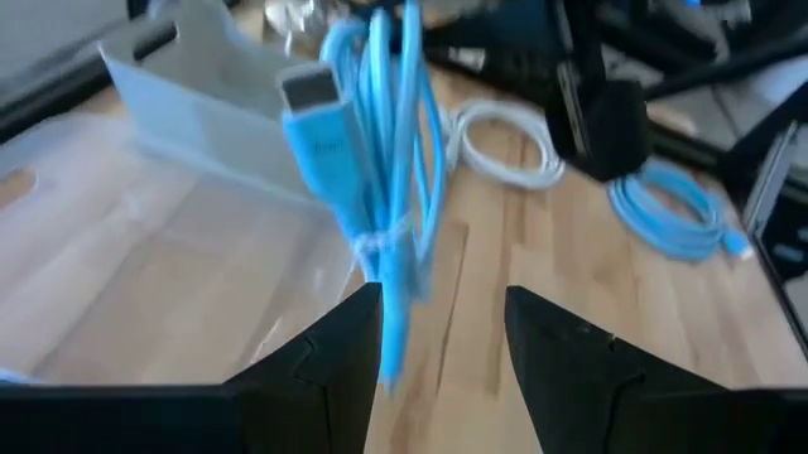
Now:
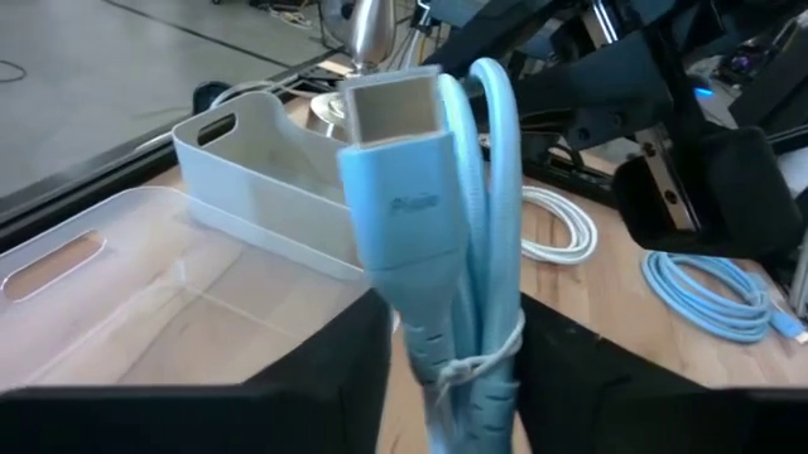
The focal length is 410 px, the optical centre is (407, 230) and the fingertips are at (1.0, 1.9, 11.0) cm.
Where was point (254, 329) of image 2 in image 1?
[220, 264]
